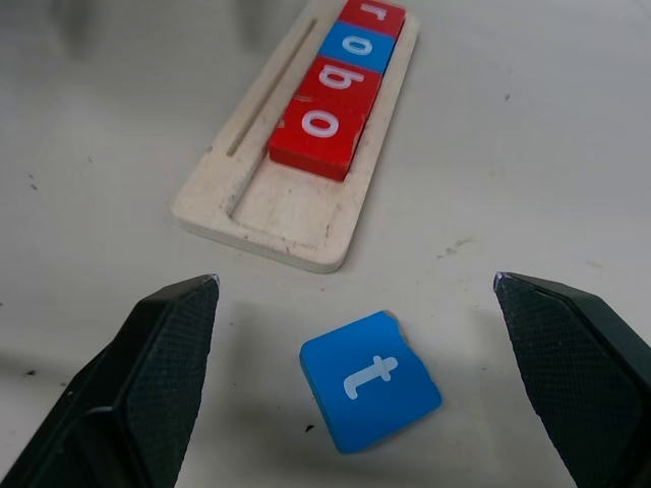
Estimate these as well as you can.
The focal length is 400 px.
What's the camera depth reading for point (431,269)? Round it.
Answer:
6 inches
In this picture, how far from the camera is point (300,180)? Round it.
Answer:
6 inches
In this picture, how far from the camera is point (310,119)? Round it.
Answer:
6 inches
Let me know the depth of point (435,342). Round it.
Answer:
5 inches
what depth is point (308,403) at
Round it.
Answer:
4 inches
